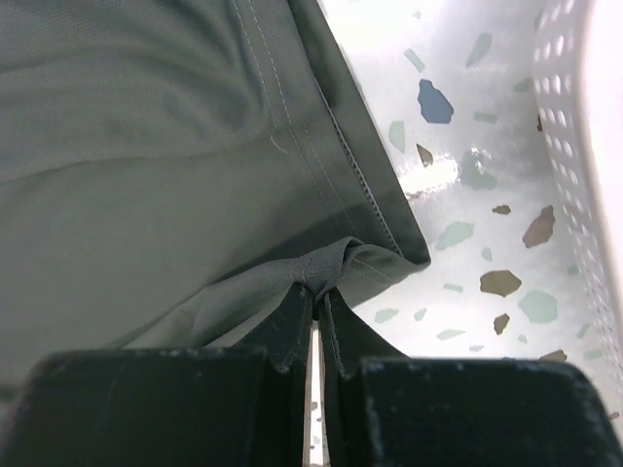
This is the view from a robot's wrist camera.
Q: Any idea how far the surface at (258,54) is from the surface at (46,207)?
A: About 5.4 in.
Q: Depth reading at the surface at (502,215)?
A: About 7.3 in.
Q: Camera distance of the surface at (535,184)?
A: About 7.1 in.
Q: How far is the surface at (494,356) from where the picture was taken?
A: About 8.6 in.
